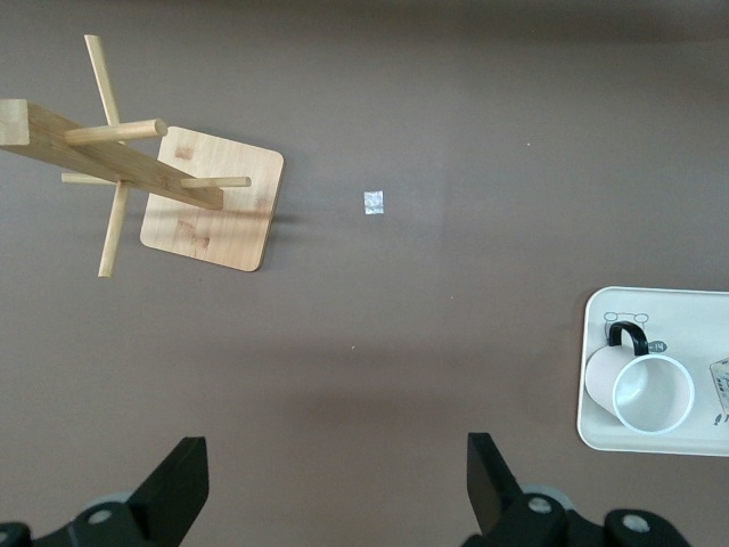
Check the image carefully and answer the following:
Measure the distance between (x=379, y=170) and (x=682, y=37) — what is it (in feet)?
1.400

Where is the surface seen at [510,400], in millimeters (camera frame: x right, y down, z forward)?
(191, 163, 588)

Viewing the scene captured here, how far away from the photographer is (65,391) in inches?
23.18

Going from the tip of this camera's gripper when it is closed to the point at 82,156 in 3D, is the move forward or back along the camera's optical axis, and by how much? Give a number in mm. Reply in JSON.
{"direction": "forward", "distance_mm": 127}

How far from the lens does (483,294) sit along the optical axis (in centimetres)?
58.2

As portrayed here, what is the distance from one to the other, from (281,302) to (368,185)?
191 mm

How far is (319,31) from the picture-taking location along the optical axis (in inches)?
22.34

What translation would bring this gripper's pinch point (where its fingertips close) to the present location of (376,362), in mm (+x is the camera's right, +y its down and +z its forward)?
(21, 50, 422)

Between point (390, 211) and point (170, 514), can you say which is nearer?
point (170, 514)

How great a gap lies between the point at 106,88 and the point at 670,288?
2.197 ft

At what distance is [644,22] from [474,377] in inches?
20.11

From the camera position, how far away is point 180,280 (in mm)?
582

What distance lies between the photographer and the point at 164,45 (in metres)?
0.569

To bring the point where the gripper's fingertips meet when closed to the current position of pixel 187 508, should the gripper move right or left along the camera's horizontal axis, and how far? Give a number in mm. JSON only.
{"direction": "left", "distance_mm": 45}

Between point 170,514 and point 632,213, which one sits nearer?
point 170,514

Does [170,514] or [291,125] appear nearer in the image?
[170,514]

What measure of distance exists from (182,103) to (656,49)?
61.9cm

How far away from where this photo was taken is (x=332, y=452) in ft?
1.940

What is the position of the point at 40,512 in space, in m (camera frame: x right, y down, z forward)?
(-0.444, 0.317, 0.595)

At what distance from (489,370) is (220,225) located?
0.402 m

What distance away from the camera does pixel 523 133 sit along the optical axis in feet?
1.879

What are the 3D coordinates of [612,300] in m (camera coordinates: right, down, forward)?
(0.323, 0.029, 0.581)

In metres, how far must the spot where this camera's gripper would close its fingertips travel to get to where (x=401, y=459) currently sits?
0.467

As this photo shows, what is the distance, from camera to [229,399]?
58.9 centimetres

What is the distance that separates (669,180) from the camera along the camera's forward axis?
0.575 meters
